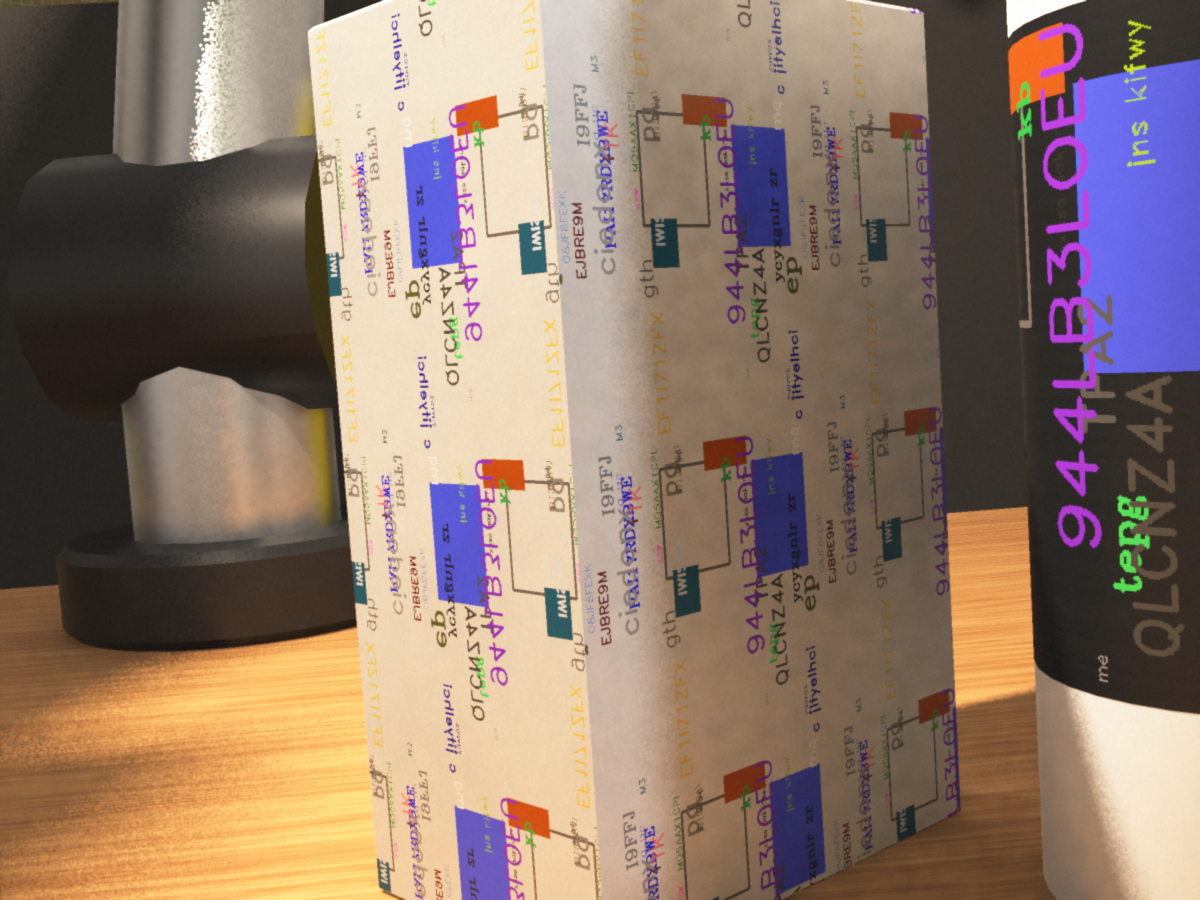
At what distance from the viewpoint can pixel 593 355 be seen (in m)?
0.223

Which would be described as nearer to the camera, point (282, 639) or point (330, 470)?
point (282, 639)

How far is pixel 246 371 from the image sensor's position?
525mm

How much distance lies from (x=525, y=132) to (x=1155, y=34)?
3.74 inches

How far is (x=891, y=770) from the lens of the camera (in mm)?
278

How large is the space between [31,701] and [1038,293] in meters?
0.345

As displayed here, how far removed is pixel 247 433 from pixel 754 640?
0.325 m

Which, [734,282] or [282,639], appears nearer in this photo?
[734,282]

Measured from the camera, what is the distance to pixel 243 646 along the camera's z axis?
51.1cm

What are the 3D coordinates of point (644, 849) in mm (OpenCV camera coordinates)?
(7, 65, 232)

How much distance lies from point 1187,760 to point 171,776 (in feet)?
0.801

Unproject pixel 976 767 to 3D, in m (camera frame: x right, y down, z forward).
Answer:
(0.085, 0.072, 0.324)

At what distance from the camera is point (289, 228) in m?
0.505

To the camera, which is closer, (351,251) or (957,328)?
(351,251)

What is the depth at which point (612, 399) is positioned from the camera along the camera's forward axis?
226 mm

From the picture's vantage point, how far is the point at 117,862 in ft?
0.985

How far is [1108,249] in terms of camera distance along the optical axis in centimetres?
22.1
